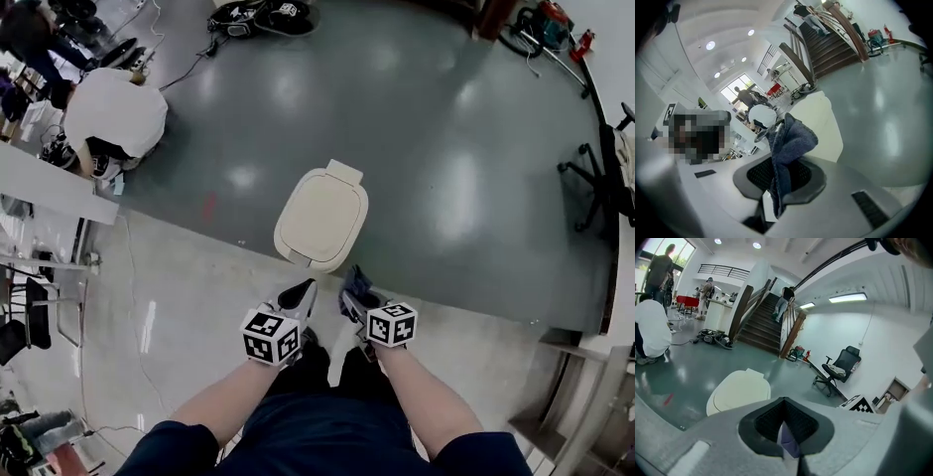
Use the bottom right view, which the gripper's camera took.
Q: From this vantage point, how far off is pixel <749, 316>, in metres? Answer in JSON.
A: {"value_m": 2.33}
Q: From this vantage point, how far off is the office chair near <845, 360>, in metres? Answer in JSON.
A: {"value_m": 1.53}
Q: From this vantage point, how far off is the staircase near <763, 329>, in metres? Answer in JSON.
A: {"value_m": 2.36}
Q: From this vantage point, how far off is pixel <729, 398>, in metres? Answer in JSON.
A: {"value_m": 0.23}
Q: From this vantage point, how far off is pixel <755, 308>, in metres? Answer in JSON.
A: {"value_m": 2.73}
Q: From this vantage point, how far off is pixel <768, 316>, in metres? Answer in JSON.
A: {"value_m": 2.90}
